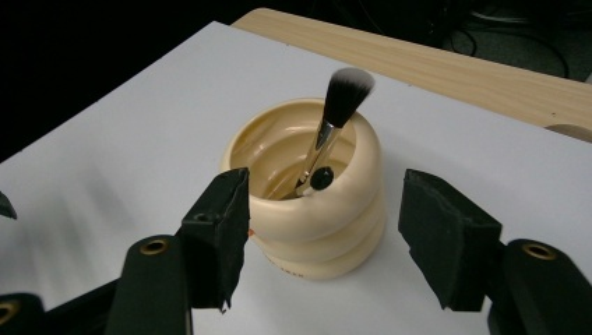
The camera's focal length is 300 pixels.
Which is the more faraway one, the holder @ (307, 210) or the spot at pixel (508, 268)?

the holder @ (307, 210)

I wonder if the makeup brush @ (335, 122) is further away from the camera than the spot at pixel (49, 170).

no

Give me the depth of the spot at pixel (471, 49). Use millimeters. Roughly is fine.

about 1390 millimeters

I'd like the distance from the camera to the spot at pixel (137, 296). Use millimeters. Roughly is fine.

about 54 millimeters

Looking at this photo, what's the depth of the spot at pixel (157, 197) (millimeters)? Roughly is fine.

about 325 millimeters

